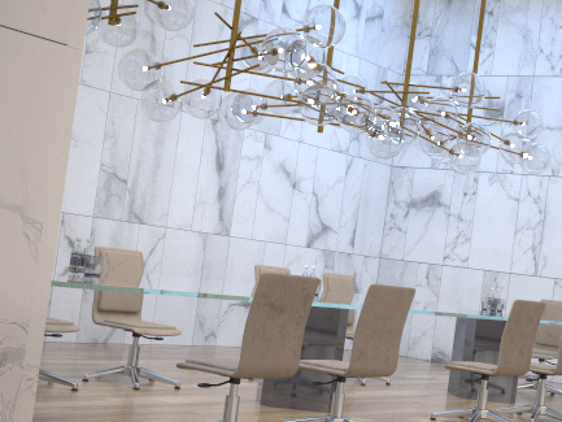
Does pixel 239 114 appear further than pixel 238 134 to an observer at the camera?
No

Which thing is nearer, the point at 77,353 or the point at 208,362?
the point at 208,362

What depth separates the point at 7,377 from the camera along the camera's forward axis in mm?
1105

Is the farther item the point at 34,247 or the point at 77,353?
the point at 77,353

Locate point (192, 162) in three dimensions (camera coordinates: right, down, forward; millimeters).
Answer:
(-942, -518, 12642)

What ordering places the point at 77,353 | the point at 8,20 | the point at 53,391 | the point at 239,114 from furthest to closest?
the point at 77,353, the point at 239,114, the point at 53,391, the point at 8,20

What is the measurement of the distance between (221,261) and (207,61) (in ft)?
7.32

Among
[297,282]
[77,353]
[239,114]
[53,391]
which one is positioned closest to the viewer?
[297,282]

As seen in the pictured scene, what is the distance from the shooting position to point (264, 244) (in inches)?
537

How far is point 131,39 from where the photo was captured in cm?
766

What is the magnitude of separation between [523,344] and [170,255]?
4.99 meters

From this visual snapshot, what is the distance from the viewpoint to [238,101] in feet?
27.7

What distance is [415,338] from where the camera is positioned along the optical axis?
49.1 feet

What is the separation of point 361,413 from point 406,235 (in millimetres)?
6849

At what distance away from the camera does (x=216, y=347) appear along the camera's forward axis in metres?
13.0

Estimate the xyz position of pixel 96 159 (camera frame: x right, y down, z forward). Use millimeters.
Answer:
(-1799, -509, 11624)

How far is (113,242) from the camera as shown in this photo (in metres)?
11.9

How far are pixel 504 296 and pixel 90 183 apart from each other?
5495 mm

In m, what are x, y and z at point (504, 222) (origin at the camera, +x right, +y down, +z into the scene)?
(2.81, 0.15, 14.31)

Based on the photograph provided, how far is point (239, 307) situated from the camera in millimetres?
13384

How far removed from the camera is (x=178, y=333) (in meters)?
8.87

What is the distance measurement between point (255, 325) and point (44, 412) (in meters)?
1.59

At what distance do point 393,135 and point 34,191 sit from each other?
7089 millimetres
